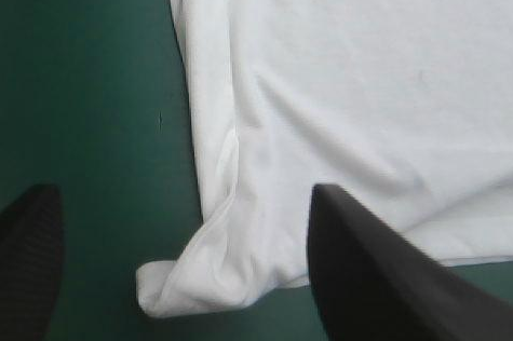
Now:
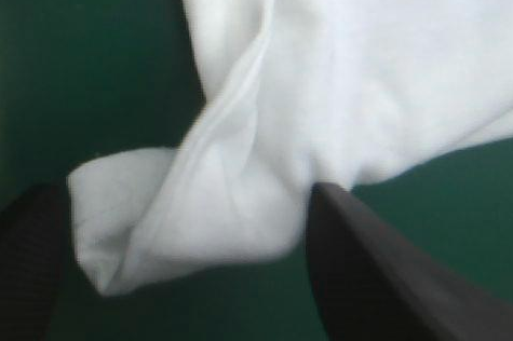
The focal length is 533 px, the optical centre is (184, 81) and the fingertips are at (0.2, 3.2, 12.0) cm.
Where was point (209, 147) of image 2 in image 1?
[203, 245]
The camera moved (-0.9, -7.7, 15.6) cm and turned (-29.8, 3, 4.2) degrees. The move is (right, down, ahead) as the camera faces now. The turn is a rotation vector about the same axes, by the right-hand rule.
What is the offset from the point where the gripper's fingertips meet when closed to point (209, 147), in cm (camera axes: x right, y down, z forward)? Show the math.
Same point in image 1: (203, 245)
Lens distortion: small
Without the rotation = (203, 245) rotated by (29.8, -3, -4.2) degrees = (176, -40)
Shift in y = -40 − 147 = -187 px
Pixels from centre = -40 − 81 = -121 px
Depth = (focal length × move down − pixels from centre × move ahead) / shift = (533 × (-7.7) − (-121) × 15.6) / (-187) = (-4104.1 − (-1887.6)) / (-187) = -2216.5 / (-187) = 11.9 cm
Right of the camera = (x − centre x) × depth / focal length = (209 − 184) × 11.9 / 533 = 0.6 cm
Down from the camera = (y − centre y) × depth / focal length = (147 − 81) × 11.9 / 533 = 1.5 cm
From the fingertips = (right, down, depth) − fingertips = (0.6, 1.5, 11.9) − (0.2, 3.2, 12.0) = (0.4, -1.7, -0.1) cm
Would closing now pinch that exact spot? maybe
